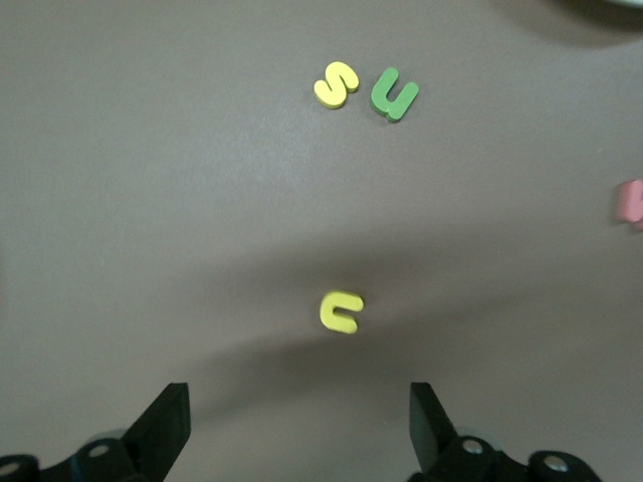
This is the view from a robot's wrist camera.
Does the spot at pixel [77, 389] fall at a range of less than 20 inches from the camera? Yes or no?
yes
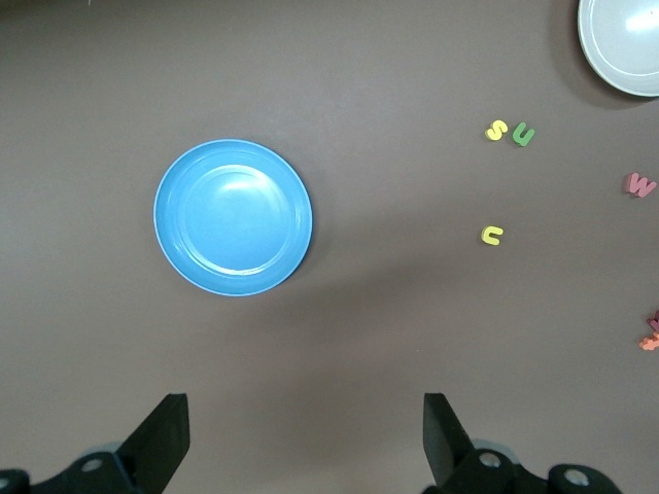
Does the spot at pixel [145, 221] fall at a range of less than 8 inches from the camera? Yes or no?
no
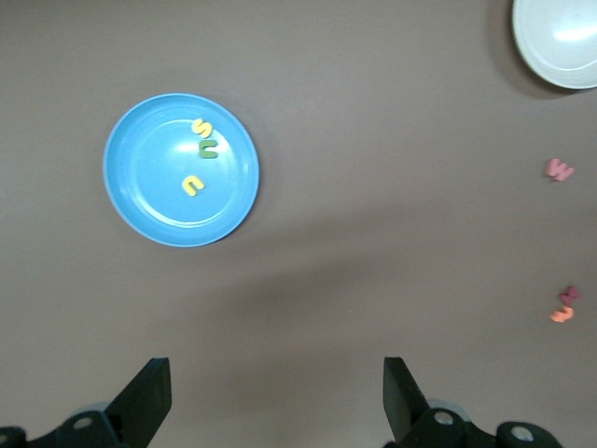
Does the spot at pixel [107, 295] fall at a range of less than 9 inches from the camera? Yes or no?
no
